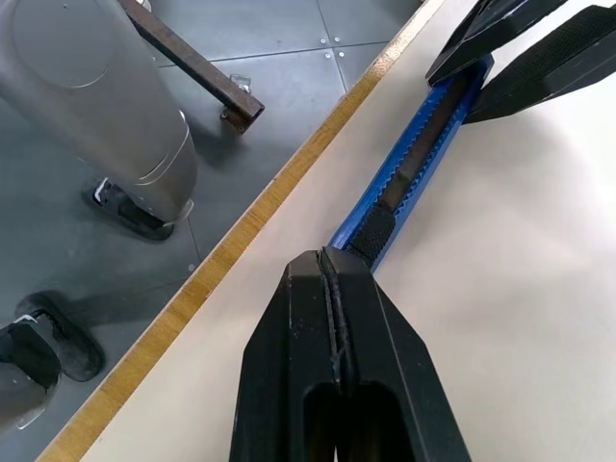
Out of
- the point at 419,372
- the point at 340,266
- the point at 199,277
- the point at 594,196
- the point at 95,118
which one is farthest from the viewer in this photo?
the point at 95,118

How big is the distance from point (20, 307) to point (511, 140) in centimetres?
75.6

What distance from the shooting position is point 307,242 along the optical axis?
0.11 metres

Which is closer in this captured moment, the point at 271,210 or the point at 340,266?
the point at 340,266

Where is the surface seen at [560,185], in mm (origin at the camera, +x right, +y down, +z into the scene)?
(94, -17, 137)

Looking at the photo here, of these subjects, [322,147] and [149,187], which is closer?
[322,147]

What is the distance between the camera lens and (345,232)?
110 mm

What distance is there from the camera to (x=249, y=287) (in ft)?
0.34

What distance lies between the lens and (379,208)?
0.11 m

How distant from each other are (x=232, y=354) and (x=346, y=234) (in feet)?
0.15

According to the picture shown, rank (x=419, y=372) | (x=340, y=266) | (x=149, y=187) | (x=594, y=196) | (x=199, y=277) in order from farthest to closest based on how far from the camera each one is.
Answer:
(x=149, y=187)
(x=594, y=196)
(x=199, y=277)
(x=340, y=266)
(x=419, y=372)

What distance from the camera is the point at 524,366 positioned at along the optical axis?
0.12 meters

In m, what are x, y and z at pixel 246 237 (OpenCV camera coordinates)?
(-0.016, 0.002, 0.107)

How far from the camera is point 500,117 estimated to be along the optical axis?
136 mm

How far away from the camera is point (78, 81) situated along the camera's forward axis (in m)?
0.22

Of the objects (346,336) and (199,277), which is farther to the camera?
(199,277)

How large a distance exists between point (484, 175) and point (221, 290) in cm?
9.5

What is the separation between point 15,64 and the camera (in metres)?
0.19

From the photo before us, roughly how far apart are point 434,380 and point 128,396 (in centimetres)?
7.3

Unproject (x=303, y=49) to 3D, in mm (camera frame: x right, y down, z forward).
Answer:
(-1, -437, 911)

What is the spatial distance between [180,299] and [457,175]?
0.314 ft

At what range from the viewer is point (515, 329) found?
11.9 centimetres

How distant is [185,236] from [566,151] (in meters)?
0.69
